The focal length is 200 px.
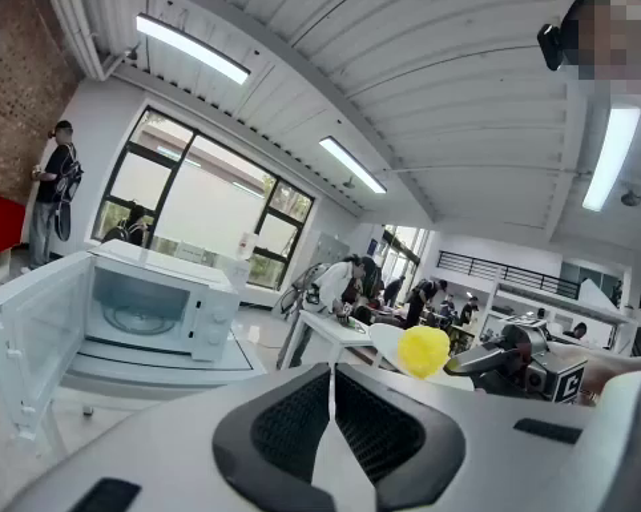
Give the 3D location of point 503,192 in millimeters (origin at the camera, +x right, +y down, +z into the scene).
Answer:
(2411, -890, 2033)

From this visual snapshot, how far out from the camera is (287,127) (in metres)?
2.748

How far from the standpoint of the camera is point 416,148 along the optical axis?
7.055 ft

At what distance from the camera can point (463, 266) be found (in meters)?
5.559

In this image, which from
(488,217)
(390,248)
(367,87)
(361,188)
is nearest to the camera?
(367,87)

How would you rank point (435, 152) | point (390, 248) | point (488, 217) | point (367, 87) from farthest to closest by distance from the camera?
point (390, 248) > point (488, 217) > point (435, 152) > point (367, 87)

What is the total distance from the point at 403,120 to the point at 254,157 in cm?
269.6

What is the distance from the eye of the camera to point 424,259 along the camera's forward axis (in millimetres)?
5600

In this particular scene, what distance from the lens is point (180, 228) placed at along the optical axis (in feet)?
10.200

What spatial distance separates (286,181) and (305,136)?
1.381 meters

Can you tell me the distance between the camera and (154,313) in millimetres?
639

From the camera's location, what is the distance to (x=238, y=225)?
3738mm

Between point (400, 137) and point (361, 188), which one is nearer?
point (400, 137)

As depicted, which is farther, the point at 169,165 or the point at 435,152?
the point at 169,165

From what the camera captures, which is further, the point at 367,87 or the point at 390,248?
the point at 390,248

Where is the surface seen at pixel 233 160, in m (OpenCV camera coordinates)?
(-1.636, -1.795, 3.462)

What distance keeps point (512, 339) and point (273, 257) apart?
4.303 m

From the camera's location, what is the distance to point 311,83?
1.568m

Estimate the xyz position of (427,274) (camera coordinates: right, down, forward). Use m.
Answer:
(3.285, 0.556, 5.672)

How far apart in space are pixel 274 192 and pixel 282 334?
2.755m

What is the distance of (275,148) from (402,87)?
2565mm

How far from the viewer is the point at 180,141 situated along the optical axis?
9.269 feet

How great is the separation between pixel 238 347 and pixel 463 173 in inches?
116.55
